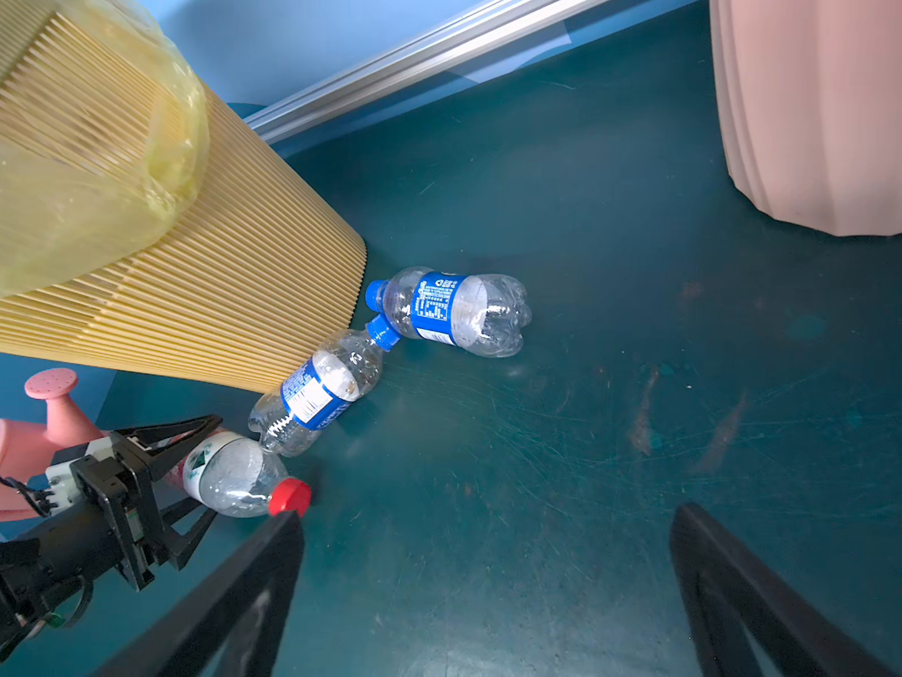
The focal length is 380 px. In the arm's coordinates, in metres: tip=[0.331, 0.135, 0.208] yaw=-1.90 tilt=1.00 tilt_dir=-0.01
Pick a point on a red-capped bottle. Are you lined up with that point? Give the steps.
Red-capped bottle: pixel (234, 477)
Spot straight below the gripper: (596, 518)
Gap right in the picture ≈ -0.310 m
Gap up in the picture ≈ 0.031 m
Picture right, in the arm's axes = (cos(yaw), sin(yaw)) = (cos(-1.90), sin(-1.90)) = (-0.323, -0.946)
Picture up, in the arm's axes = (-sin(yaw), cos(yaw)) = (0.946, -0.323)
Move = gap right × picture right + gap up × picture up = -0.310 × (-0.323, -0.946) + 0.031 × (0.946, -0.323) = (0.129, 0.283) m
Target = tip + move = (0.331, 0.135) + (0.129, 0.283) = (0.460, 0.418) m
Length of the move = √(0.129² + 0.283²) = 0.311 m
Lined up (within 0.02 m)? 0.311 ≥ 0.02, so no
